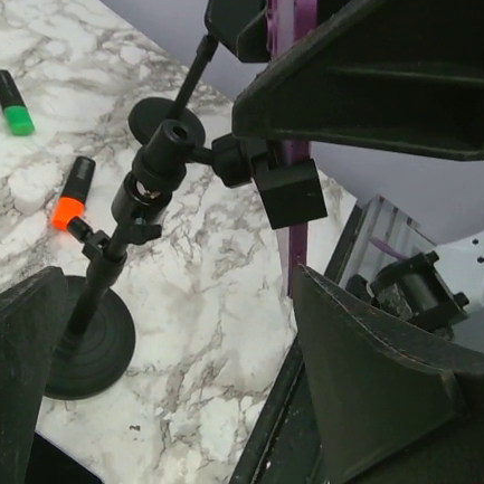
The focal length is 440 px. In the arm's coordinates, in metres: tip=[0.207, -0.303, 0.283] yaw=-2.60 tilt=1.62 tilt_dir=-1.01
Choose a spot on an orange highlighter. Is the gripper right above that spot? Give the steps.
Orange highlighter: pixel (72, 203)
Going straight down, the gripper lands at: (50, 464)
Gap right in the picture ~ -0.034 m (measured parallel to the ground, though from here the point appears right of the landing spot)
Gap up in the picture ~ 0.239 m
Picture right, in the arm's axes = (cos(yaw), sin(yaw)) = (cos(-2.60), sin(-2.60)) = (-0.857, -0.516)
Picture up, in the arm's axes = (-sin(yaw), cos(yaw)) = (0.516, -0.857)
Move = gap right * picture right + gap up * picture up = -0.034 * (-0.857, -0.516) + 0.239 * (0.516, -0.857) = (0.152, -0.187) m
Goal = tip + move = (0.207, -0.303) + (0.152, -0.187) = (0.359, -0.490) m
Distance to move = sqrt(0.152**2 + (-0.187)**2) = 0.241 m
Lined up (within 0.02 m)? 0.241 >= 0.02, so no
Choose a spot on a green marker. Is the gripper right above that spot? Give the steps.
Green marker: pixel (13, 108)
Going straight down, the gripper lands at: (50, 464)
Gap right in the picture ~ -0.126 m
Gap up in the picture ~ 0.353 m
Picture right, in the arm's axes = (cos(yaw), sin(yaw)) = (cos(-2.60), sin(-2.60)) = (-0.857, -0.516)
Picture up, in the arm's axes = (-sin(yaw), cos(yaw)) = (0.516, -0.857)
Move = gap right * picture right + gap up * picture up = -0.126 * (-0.857, -0.516) + 0.353 * (0.516, -0.857) = (0.290, -0.238) m
Goal = tip + move = (0.207, -0.303) + (0.290, -0.238) = (0.497, -0.541) m
Distance to move = sqrt(0.290**2 + (-0.238)**2) = 0.375 m
Lined up (within 0.02 m)? 0.375 >= 0.02, so no
